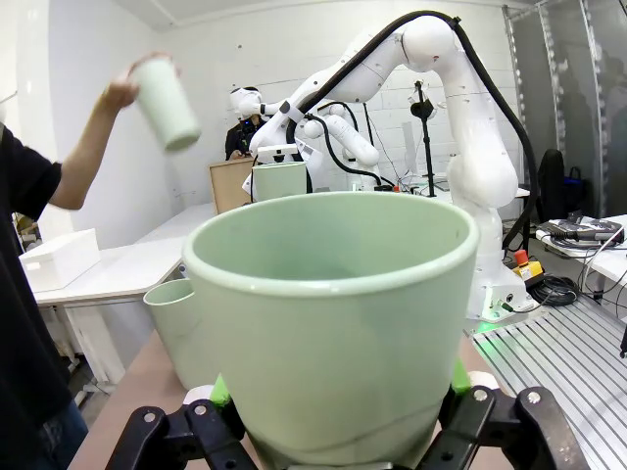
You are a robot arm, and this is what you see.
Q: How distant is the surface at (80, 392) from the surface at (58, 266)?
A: The distance is about 127.0 cm.
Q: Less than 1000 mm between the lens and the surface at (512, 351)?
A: Yes.
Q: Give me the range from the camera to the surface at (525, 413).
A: Around 8.2 cm.
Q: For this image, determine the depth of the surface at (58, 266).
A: About 106.9 cm.
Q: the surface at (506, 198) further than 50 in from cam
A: No.
